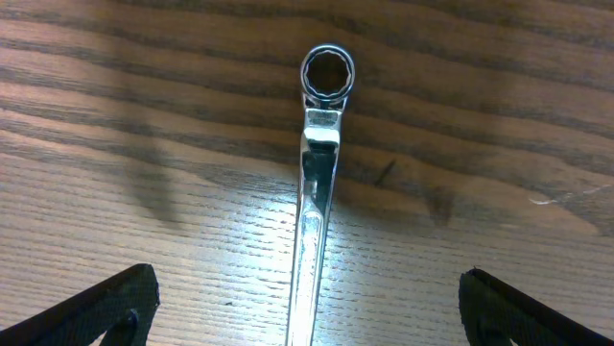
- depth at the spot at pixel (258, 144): 0.10 metres
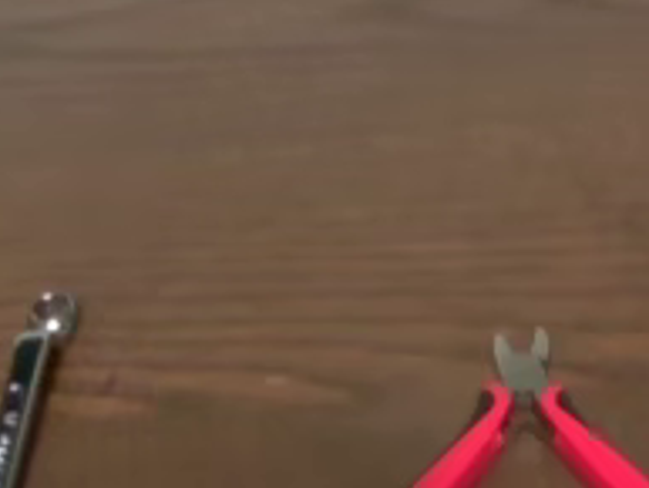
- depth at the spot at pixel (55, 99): 0.50 metres
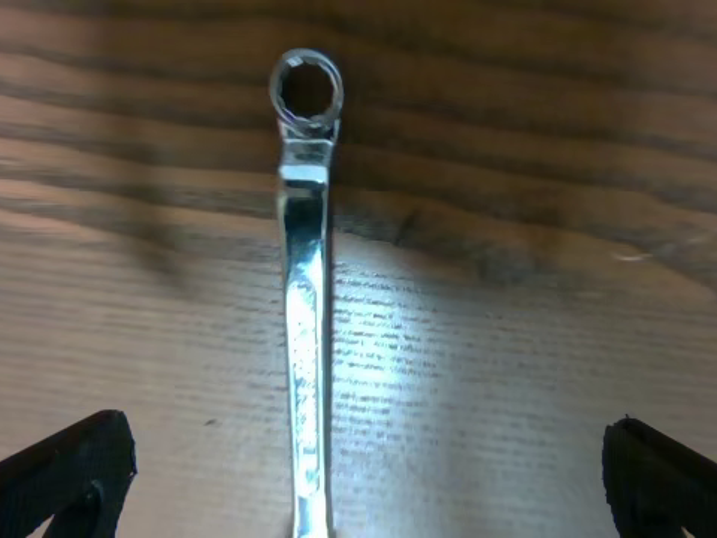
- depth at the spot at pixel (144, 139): 0.12 metres
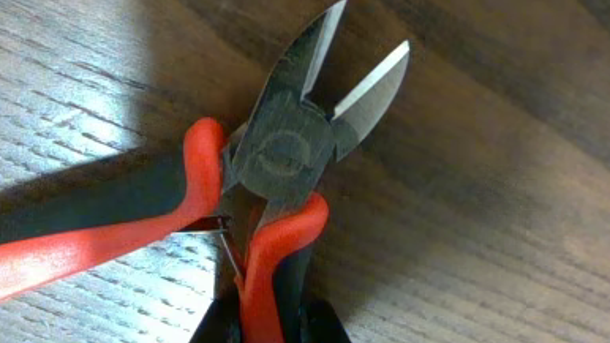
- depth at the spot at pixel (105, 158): 0.08 metres
